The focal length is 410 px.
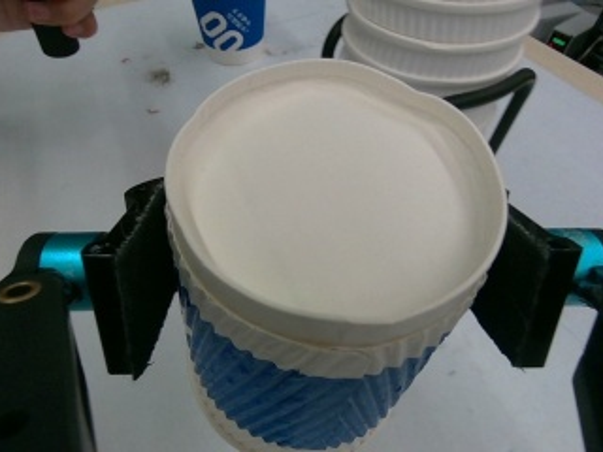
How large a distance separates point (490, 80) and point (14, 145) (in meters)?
0.355

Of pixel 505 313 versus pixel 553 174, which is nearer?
pixel 505 313

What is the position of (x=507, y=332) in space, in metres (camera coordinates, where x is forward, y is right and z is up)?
(0.088, 0.043, -0.022)

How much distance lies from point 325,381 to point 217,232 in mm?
33

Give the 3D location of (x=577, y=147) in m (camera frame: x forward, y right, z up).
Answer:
(0.339, 0.221, 0.063)

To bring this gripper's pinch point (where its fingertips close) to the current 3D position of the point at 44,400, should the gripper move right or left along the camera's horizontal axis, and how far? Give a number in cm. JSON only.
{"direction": "left", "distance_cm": 3.3}

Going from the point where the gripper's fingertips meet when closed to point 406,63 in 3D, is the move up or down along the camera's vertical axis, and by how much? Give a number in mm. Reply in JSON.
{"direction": "up", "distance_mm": 70}

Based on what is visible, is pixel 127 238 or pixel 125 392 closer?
pixel 127 238

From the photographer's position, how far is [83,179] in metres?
0.306

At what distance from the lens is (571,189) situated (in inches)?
12.24

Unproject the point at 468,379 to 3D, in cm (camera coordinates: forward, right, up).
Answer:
(22.3, 8.9, -8.2)

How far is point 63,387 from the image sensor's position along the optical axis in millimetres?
49

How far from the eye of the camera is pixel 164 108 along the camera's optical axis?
1.185 feet

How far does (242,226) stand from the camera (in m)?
0.074

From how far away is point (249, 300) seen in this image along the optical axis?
2.52 inches

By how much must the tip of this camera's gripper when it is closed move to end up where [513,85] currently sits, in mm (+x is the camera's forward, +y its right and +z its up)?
(56, 83, 63)

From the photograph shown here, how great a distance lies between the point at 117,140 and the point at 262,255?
12.23 inches

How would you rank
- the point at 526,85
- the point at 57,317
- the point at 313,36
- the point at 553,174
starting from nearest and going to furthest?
the point at 57,317 < the point at 526,85 < the point at 553,174 < the point at 313,36

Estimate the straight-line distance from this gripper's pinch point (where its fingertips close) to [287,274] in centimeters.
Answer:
4.2

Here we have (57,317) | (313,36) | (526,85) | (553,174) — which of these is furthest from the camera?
(313,36)

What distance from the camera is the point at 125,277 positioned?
75mm

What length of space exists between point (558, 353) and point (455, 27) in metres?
0.187

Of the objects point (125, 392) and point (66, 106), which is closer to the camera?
point (125, 392)

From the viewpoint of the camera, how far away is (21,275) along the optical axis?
2.74 inches

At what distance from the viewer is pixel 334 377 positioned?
0.239 feet
